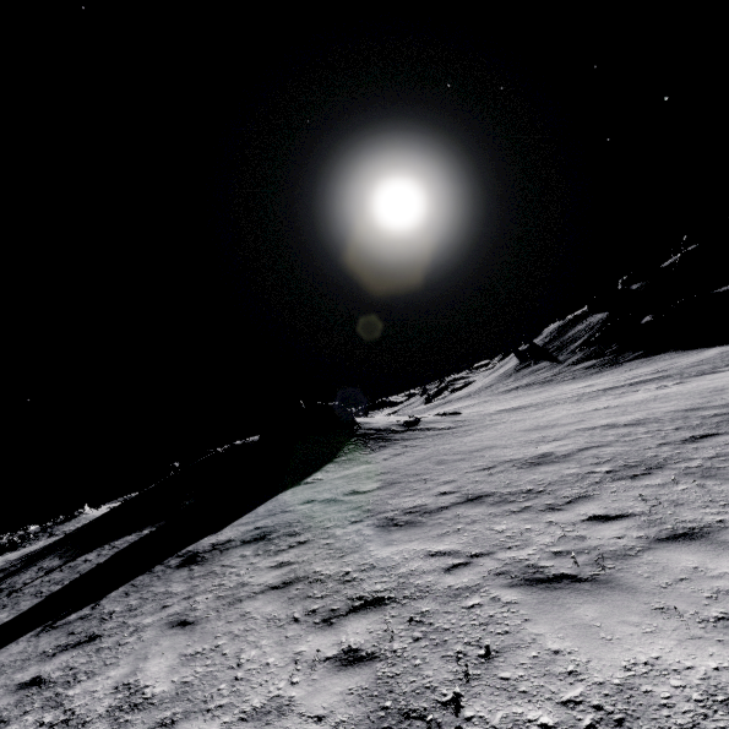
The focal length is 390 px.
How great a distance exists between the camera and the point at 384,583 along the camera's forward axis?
564cm

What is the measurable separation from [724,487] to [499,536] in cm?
331

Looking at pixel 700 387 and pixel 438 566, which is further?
pixel 700 387

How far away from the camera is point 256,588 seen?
276 inches

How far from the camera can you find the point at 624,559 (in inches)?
180

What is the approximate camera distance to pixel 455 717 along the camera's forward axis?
9.95 ft

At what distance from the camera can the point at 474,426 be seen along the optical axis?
2073cm

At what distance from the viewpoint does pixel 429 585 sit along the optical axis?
17.1 ft

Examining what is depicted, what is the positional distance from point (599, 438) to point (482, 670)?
9427 millimetres

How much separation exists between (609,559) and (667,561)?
0.56 metres

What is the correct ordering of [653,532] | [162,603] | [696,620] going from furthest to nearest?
[162,603], [653,532], [696,620]

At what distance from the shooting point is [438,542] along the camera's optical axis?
262 inches

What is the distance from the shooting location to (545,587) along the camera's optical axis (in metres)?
4.41

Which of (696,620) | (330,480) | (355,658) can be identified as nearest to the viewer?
(696,620)

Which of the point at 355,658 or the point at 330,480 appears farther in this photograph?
the point at 330,480

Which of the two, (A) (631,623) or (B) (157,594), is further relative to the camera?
(B) (157,594)

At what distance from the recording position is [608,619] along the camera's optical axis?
11.9 ft

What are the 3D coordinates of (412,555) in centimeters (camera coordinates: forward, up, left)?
(635, -311, -77)

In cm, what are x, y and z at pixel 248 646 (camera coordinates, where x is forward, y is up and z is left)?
(506, -364, 150)

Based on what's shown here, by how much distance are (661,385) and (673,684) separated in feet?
72.1

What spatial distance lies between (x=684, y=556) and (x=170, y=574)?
10523 millimetres

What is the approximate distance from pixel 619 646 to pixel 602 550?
186 centimetres

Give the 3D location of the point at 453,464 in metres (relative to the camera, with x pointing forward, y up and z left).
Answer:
(12.61, -3.26, -2.86)
